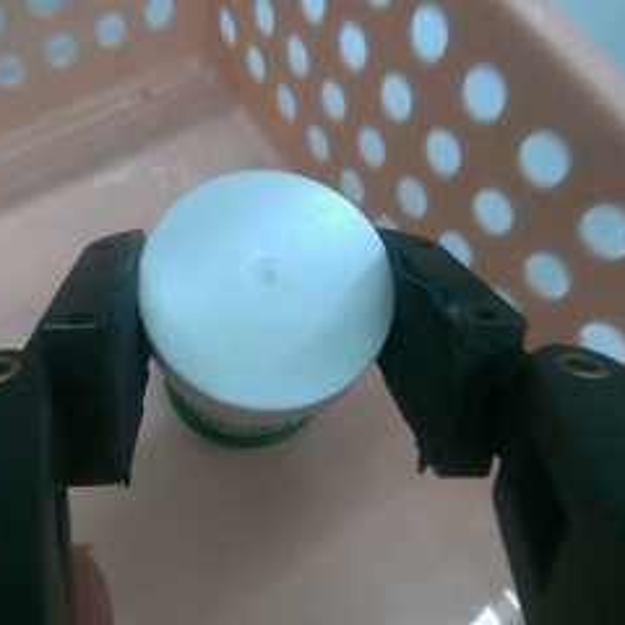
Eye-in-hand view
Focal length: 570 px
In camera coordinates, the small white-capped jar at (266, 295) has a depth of 8.0 centimetres.
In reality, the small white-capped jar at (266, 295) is 3.9 centimetres wide.
